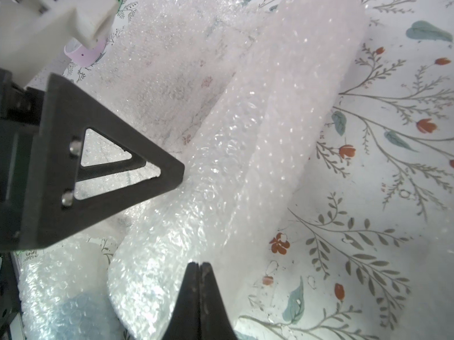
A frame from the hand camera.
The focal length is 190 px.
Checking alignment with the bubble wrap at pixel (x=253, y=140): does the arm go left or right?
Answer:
right
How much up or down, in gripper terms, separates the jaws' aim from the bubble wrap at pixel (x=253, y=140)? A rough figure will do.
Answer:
up by 46mm
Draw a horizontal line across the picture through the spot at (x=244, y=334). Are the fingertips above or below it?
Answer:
above
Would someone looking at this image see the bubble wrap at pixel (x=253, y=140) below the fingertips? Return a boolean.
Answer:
false
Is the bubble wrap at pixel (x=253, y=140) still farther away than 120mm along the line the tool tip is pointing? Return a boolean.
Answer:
false
